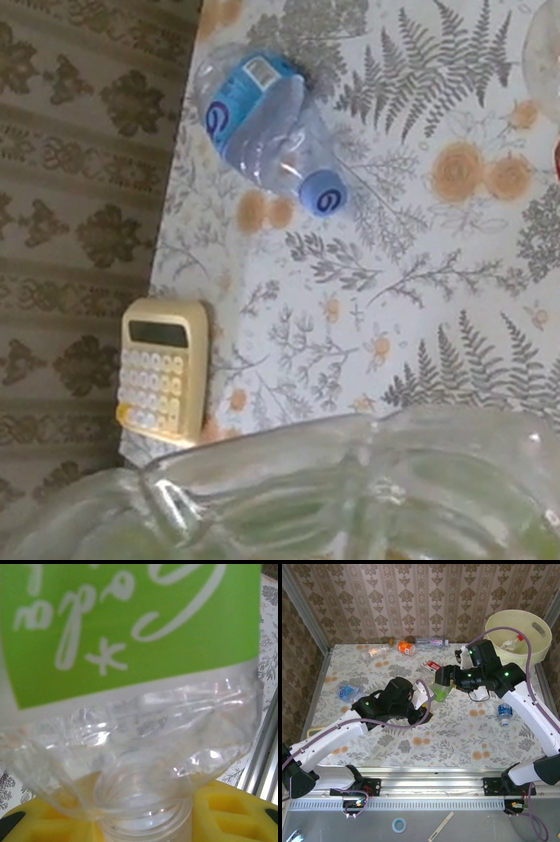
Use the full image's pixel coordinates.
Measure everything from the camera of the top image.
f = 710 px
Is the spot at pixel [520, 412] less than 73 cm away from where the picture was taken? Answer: yes
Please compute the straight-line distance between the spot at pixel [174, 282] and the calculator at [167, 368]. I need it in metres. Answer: The direct distance between the spot at pixel [174, 282] and the calculator at [167, 368] works out to 0.094 m.
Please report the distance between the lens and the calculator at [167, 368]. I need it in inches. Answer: Along the camera's viewing axis, the calculator at [167, 368] is 25.9 in out.
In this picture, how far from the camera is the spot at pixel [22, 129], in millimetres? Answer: The spot at pixel [22, 129] appears at a camera distance of 712 mm.
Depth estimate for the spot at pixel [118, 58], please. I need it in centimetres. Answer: The spot at pixel [118, 58] is at a depth of 75.9 cm.
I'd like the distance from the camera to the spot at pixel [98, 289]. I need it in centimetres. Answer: The distance from the camera to the spot at pixel [98, 289] is 78.2 cm.
